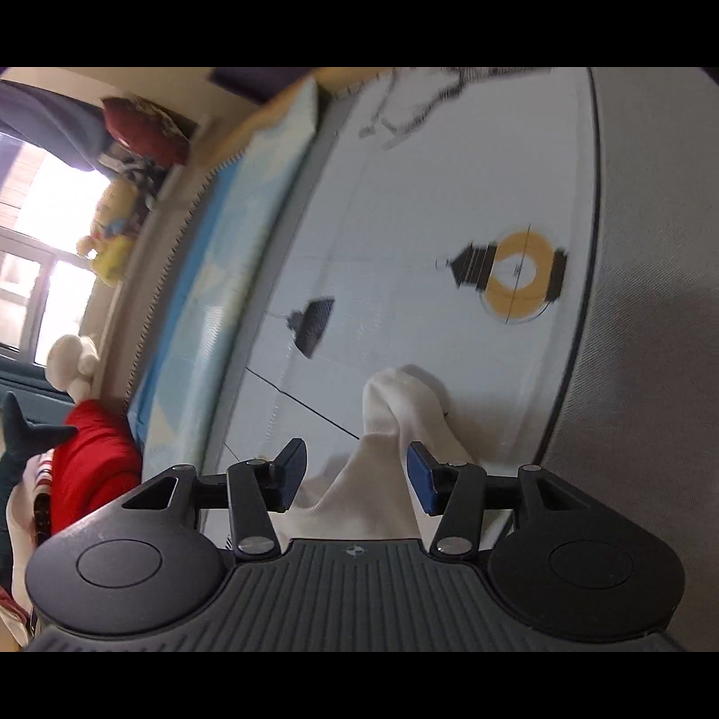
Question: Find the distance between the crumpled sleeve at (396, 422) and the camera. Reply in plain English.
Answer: That's 169 mm.

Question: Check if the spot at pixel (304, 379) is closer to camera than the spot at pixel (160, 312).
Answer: yes

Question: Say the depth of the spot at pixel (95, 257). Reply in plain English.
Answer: Estimated at 869 mm.

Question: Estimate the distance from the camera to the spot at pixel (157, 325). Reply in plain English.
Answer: 801 mm from the camera.

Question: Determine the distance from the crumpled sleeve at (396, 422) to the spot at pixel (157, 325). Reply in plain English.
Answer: Somewhere around 862 mm.

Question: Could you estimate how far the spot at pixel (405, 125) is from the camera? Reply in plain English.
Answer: Approximately 269 mm.

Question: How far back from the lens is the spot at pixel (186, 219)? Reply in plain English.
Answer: Roughly 891 mm from the viewpoint.

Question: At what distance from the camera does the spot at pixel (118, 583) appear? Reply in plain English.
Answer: Estimated at 38 mm.

